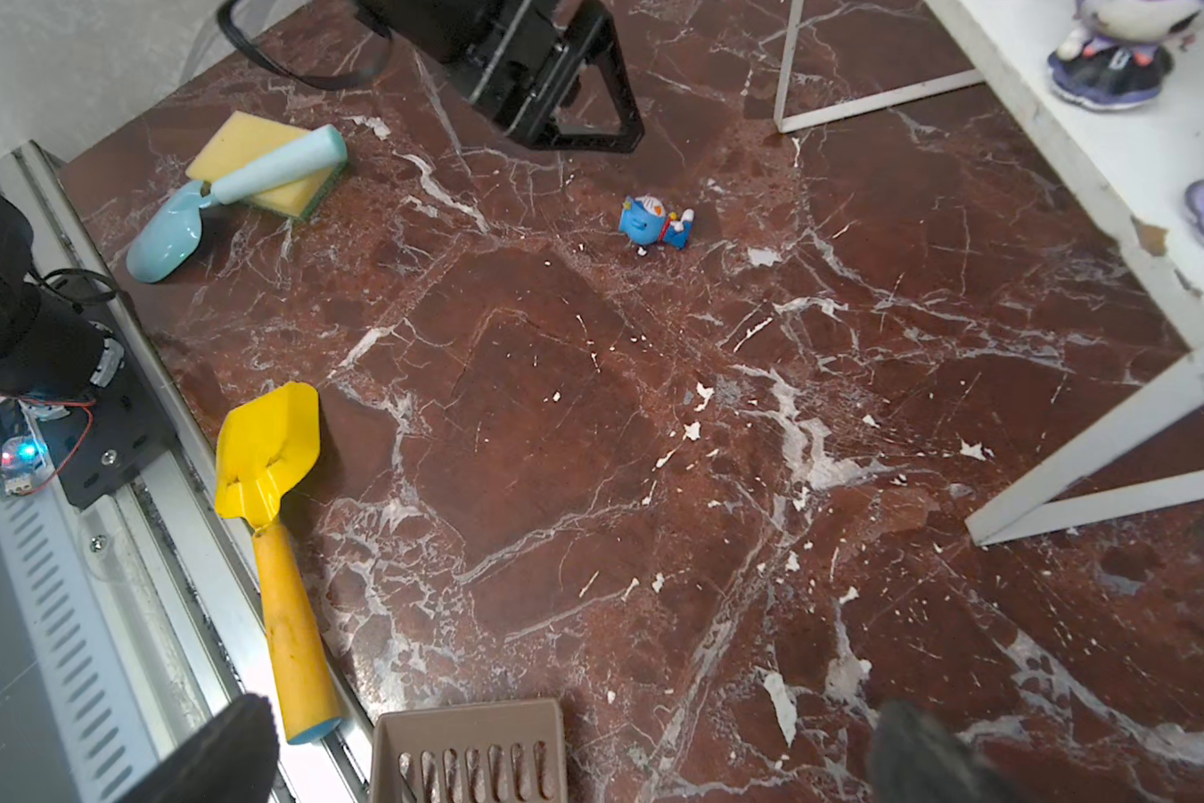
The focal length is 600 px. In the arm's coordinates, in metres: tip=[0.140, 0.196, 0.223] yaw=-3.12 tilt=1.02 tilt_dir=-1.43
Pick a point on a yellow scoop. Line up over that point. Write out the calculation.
Yellow scoop: at (268, 438)
Going straight down, the gripper lands at: (647, 750)
Error right in the picture ≈ -0.213 m
Error up in the picture ≈ 0.153 m
Picture right, in the arm's axes = (cos(yaw), sin(yaw)) = (cos(-3.12), sin(-3.12)) = (-1.000, -0.022)
Picture up, in the arm's axes = (-sin(yaw), cos(yaw)) = (0.022, -1.000)
Move = error right × picture right + error up × picture up = -0.213 × (-1.000, -0.022) + 0.153 × (0.022, -1.000) = (0.216, -0.148) m
New position = tip + move = (0.140, 0.196) + (0.216, -0.148) = (0.356, 0.048) m
Length of the move = √(0.216² + (-0.148)²) = 0.262 m
Lined up to begin with (within 0.02 m)? 0.262 ≥ 0.02, so no
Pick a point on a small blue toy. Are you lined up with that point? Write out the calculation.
Small blue toy: at (649, 224)
Going straight down, the gripper lands at: (647, 750)
Error right in the picture ≈ 0.023 m
Error up in the picture ≈ 0.274 m
Picture right, in the arm's axes = (cos(yaw), sin(yaw)) = (cos(-3.12), sin(-3.12)) = (-1.000, -0.022)
Picture up, in the arm's axes = (-sin(yaw), cos(yaw)) = (0.022, -1.000)
Move = error right × picture right + error up × picture up = 0.023 × (-1.000, -0.022) + 0.274 × (0.022, -1.000) = (-0.017, -0.275) m
New position = tip + move = (0.140, 0.196) + (-0.017, -0.275) = (0.123, -0.079) m
Length of the move = √((-0.017)² + (-0.275)²) = 0.276 m
Lined up (within 0.02 m)? 0.276 ≥ 0.02, so no
